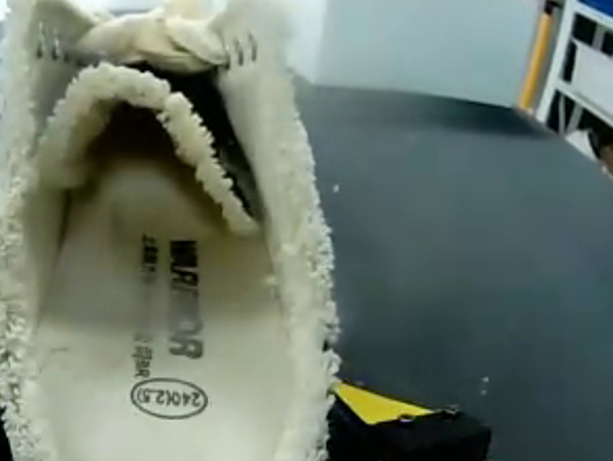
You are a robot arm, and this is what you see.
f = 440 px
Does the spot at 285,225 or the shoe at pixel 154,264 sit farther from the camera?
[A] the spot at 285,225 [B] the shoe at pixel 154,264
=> B
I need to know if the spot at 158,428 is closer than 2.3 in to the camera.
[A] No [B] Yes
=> A
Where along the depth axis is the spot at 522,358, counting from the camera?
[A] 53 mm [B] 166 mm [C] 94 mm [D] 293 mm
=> B
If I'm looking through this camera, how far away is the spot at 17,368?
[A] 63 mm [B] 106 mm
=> A
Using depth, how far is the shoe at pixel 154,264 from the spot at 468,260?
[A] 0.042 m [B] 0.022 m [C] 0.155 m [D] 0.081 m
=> C
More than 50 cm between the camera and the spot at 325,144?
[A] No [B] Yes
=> A
